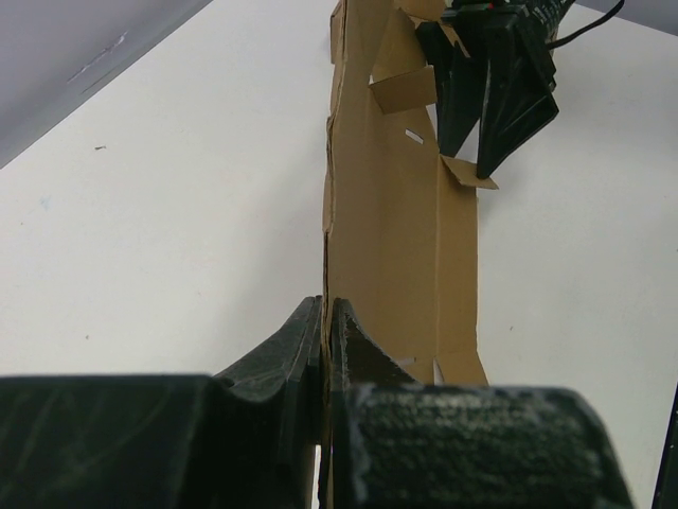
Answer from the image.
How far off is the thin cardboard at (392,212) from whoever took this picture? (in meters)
0.297 meters.
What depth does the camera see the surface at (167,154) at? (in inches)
18.5 inches from the camera.
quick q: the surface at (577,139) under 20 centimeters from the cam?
no
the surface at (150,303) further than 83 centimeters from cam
no
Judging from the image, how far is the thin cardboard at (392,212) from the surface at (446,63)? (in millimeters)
It comes to 147 millimeters.
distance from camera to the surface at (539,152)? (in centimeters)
It's 47.7 centimeters away.
